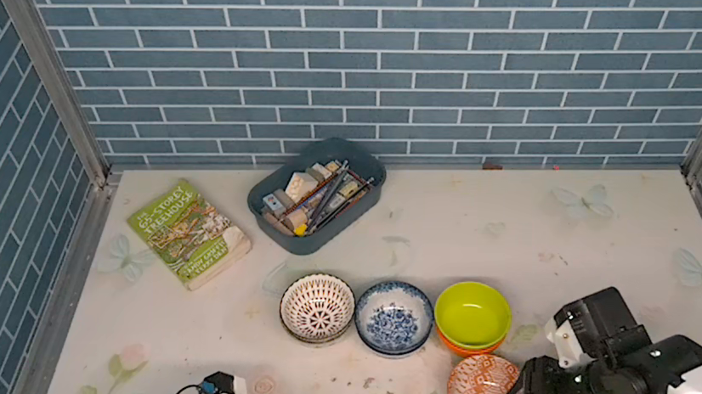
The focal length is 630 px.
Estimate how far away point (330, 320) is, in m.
0.99
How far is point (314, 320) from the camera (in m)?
0.99
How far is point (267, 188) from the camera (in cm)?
113.6
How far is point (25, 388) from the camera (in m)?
0.99
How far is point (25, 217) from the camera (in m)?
1.02
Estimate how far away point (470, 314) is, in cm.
97.6
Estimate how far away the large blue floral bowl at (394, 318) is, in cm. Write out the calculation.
Endpoints: (394, 279), (394, 356)
Actual span ≈ 11.6 cm
Span in the image = 356 - 279 = 77 px
Distance = focal length · actual span / span in the image = 630 · 11.6 / 77 = 94.9 cm
